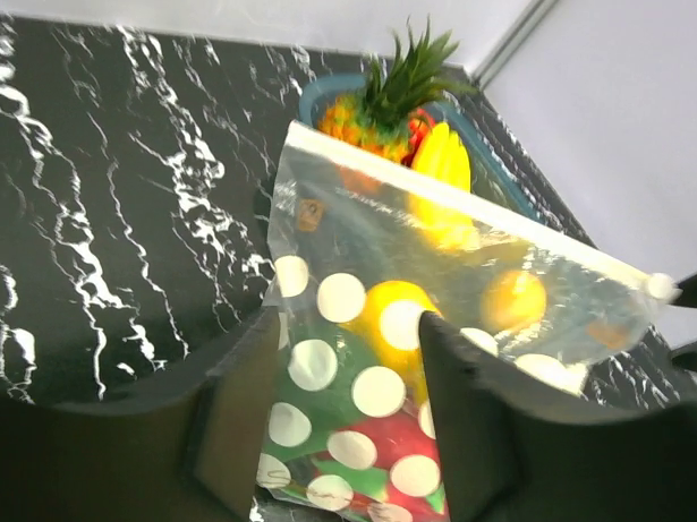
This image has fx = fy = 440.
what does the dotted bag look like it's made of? it looks like clear plastic.
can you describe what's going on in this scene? a gripper is reaching over a black surface with white marble-like veins. in front of it there's a see-through bag with white dots and colorful produce-like items inside, and behind that a bluish container holds more fruit. there are plain white walls in the background.
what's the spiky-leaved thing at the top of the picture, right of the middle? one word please pineapple
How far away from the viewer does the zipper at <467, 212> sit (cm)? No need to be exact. 28
